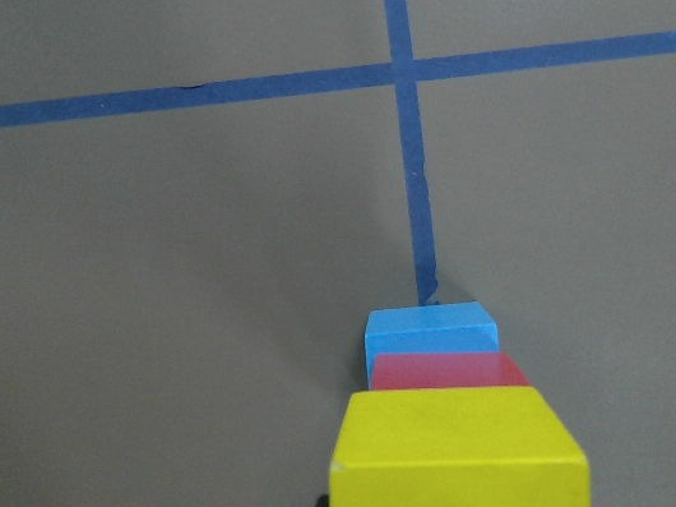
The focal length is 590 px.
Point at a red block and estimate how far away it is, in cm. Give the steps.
Location: (398, 372)
Edge pixels: (374, 372), (519, 369)
Apparent size = sqrt((519 - 374)^2 + (372 - 369)^2) = 145 px
Real size ≈ 4.9 cm
Distance from the camera = focal length * real size / apparent size = 590 * 4.9 / 145 = 19.9 cm
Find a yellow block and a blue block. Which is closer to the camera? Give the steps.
Yellow block: at (449, 446), depth ≈ 13.1 cm
Blue block: at (461, 327), depth ≈ 22.1 cm
Compare the depths: 13.1 < 22.1
Closer to the camera: yellow block
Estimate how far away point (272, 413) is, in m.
0.27
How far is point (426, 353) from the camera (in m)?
0.22
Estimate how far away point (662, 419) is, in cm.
27.3
